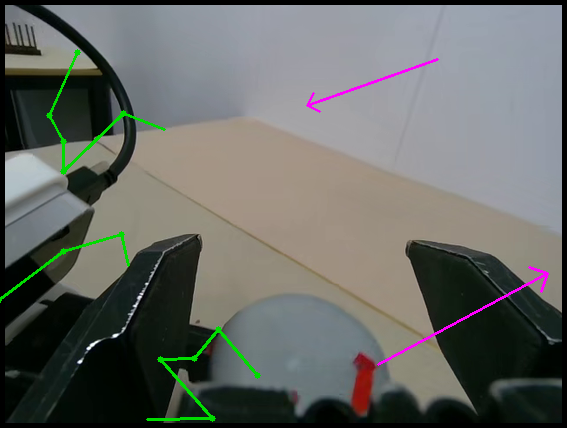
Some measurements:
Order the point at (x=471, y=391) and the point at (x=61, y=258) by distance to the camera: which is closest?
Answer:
the point at (x=471, y=391)
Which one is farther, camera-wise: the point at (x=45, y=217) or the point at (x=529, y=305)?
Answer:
the point at (x=45, y=217)
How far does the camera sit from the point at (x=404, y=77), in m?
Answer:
0.626 m
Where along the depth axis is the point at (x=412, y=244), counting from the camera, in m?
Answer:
0.103 m
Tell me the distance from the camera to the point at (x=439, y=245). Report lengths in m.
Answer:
0.090 m
